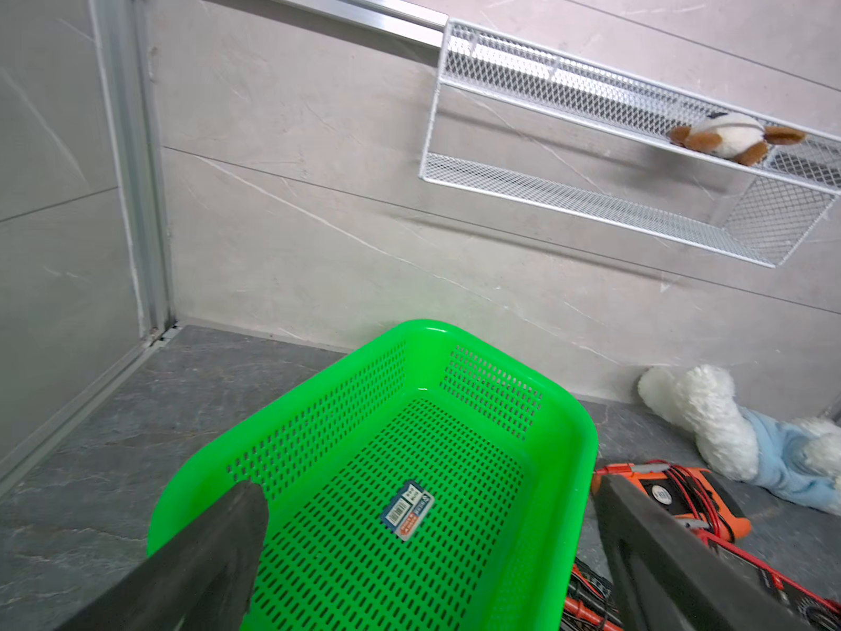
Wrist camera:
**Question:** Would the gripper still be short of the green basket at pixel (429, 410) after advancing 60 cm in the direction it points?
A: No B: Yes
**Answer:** A: No

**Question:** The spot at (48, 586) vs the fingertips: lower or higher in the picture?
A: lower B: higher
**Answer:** A: lower

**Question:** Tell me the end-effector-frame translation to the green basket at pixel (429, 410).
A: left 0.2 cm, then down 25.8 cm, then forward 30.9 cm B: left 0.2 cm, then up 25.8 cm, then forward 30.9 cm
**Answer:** A: left 0.2 cm, then down 25.8 cm, then forward 30.9 cm

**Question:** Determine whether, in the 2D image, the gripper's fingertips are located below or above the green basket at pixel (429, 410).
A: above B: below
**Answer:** B: below

